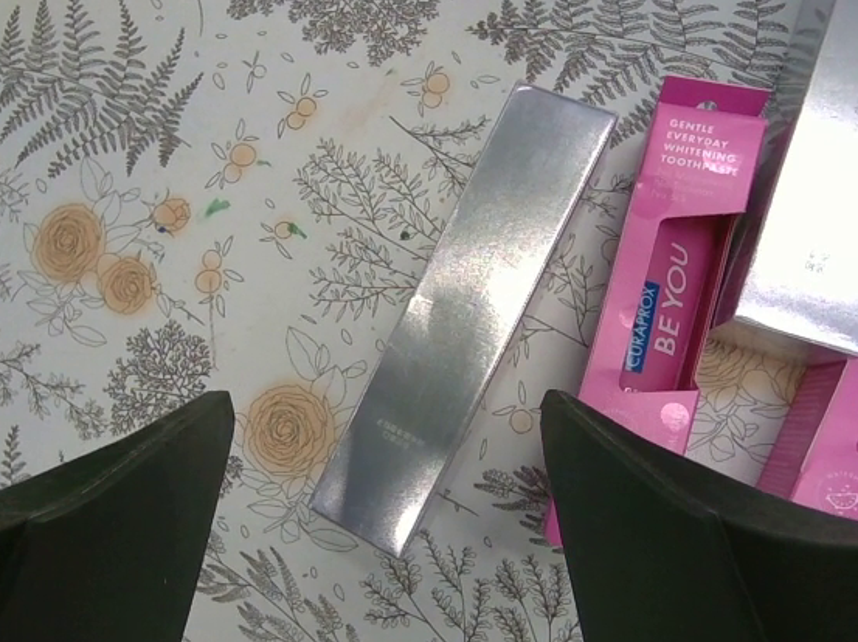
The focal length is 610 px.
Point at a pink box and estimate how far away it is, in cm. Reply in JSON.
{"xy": [708, 126], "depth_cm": 20.8}
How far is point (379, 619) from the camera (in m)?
0.24
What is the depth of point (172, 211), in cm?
28.6
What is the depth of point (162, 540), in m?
0.10
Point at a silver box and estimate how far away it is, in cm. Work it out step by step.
Position in the image: (405, 434)
Edges: (355, 533), (568, 99)
Size in the image = √((568 - 355)² + (533 - 99)²) = 483 px
Actual size ≈ 16.5 cm
Depth = focal length × actual size / size in the image = 610 × 16.5 / 483 = 20.8 cm
